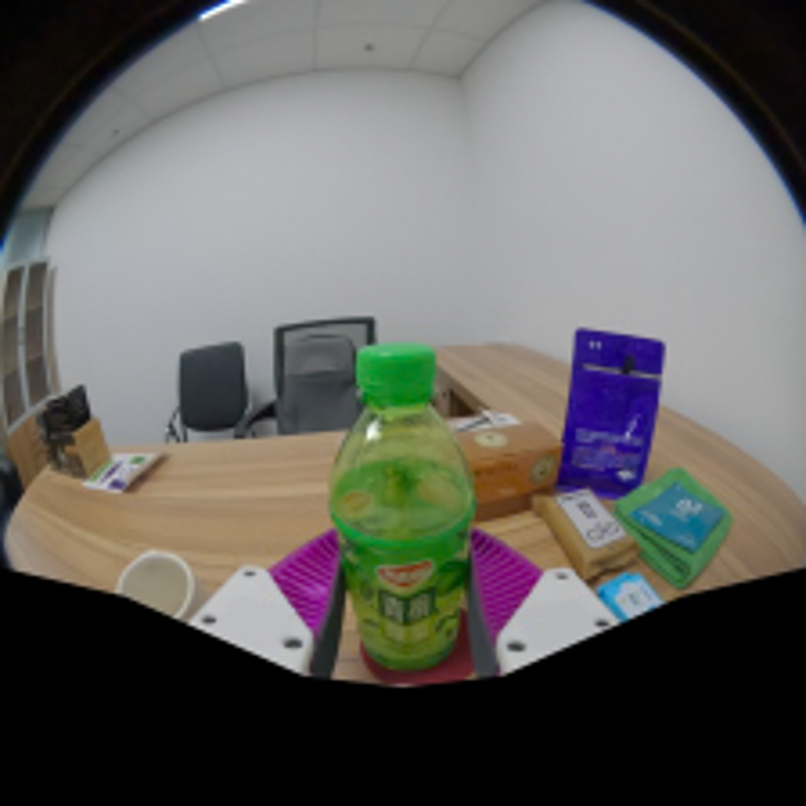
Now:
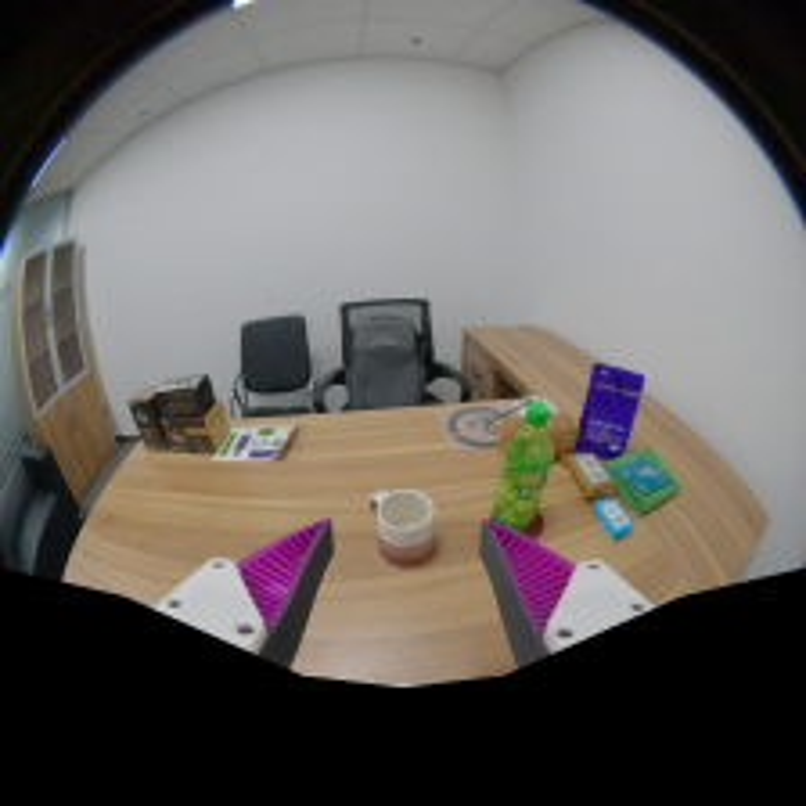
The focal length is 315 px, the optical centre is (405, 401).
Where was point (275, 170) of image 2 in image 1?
[222, 190]
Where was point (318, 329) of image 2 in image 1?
[261, 360]
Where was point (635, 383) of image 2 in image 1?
[650, 357]
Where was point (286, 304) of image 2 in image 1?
[227, 332]
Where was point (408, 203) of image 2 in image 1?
[357, 216]
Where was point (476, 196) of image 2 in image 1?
[433, 205]
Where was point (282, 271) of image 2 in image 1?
[224, 296]
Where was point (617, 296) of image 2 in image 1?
[598, 287]
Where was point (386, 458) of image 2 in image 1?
[238, 503]
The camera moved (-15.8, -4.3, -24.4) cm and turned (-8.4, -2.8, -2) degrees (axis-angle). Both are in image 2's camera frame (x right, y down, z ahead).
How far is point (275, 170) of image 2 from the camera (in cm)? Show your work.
Same point in image 1: (222, 190)
Lens distortion: too large to triangulate
Estimated depth: about 126.8 cm
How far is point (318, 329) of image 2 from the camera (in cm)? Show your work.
Same point in image 1: (261, 360)
Lens distortion: too large to triangulate
Estimated depth: about 171.6 cm
